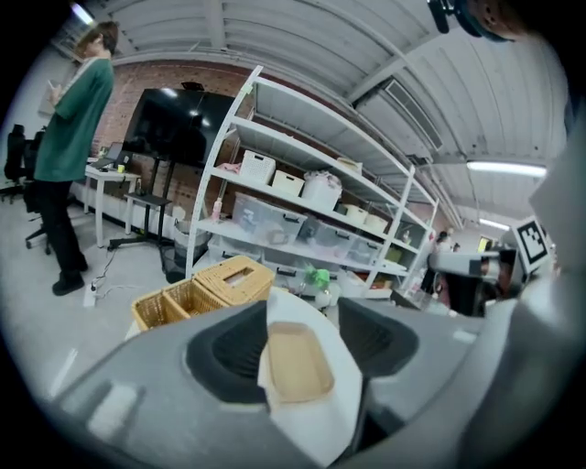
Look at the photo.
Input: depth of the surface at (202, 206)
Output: 0.98 meters.
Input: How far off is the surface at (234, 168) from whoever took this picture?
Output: 0.98 meters.
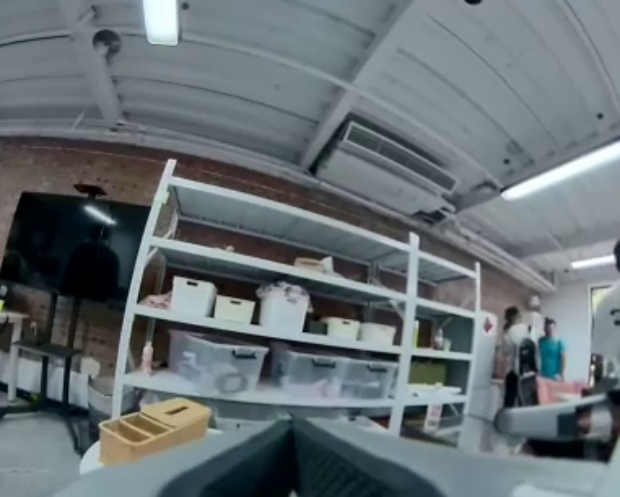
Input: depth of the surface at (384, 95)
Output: 1.84 meters.
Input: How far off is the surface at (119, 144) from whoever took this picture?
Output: 1.91 meters.
